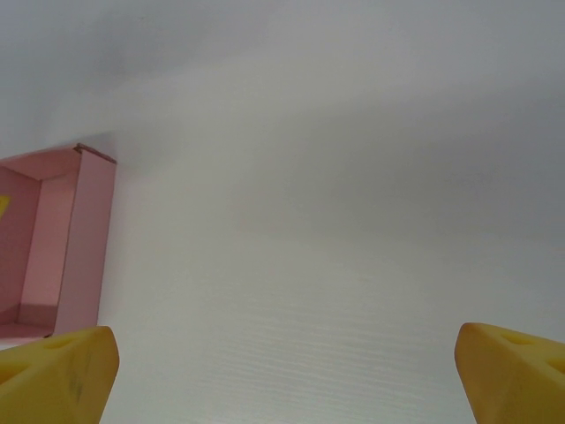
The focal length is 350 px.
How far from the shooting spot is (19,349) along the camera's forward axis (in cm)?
7.8

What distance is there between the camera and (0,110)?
0.401 metres

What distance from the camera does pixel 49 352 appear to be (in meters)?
0.076

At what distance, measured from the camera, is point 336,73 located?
25.0cm

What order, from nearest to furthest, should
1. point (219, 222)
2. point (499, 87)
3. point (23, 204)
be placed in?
1. point (499, 87)
2. point (219, 222)
3. point (23, 204)

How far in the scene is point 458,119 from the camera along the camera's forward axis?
0.211 meters

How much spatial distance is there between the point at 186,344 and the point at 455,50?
269 mm

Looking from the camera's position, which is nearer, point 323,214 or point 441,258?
point 441,258

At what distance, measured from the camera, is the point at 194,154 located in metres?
0.280

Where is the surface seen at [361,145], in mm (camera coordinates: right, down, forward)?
(52, -44, 230)

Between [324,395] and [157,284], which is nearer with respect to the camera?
[324,395]

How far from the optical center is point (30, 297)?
31.1 centimetres

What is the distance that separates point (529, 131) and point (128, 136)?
1.007 ft

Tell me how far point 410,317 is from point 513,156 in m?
0.109

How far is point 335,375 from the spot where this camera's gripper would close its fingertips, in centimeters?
12.9

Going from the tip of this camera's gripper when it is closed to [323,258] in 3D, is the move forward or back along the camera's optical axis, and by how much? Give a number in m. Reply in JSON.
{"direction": "forward", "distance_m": 0.128}

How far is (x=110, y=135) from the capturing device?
0.322 metres

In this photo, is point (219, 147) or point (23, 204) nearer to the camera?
point (219, 147)

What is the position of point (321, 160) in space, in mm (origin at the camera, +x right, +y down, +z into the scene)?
(26, -35, 238)

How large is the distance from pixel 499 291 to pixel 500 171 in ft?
0.222

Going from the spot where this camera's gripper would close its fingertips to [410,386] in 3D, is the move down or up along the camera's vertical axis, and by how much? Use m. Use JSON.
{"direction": "down", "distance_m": 0.060}

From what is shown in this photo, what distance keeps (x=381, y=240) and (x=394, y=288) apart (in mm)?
29

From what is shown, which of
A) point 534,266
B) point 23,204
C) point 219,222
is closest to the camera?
point 534,266

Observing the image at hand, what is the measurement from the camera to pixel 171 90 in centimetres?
30.7

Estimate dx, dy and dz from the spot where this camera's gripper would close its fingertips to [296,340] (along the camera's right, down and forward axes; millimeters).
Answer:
(6, 45, 122)

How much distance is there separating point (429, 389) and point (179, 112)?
0.893ft

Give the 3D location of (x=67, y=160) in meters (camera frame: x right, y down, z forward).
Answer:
(-0.193, -0.045, 0.304)
